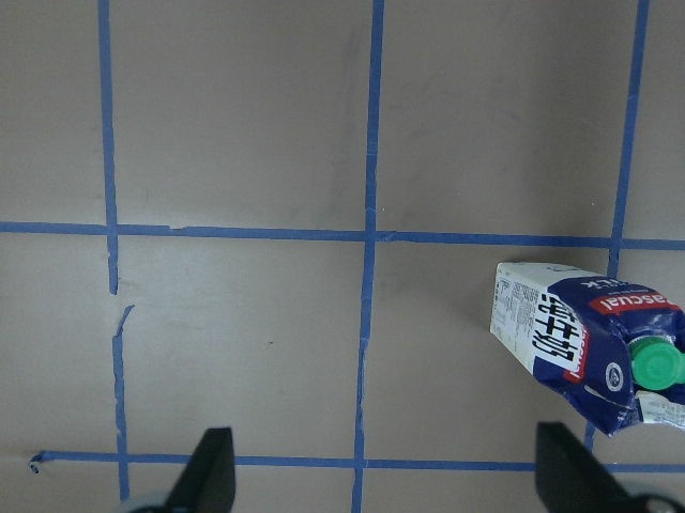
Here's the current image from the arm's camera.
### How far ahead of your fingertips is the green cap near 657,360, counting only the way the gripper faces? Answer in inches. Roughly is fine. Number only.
5

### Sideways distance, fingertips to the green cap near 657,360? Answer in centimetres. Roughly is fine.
right: 18

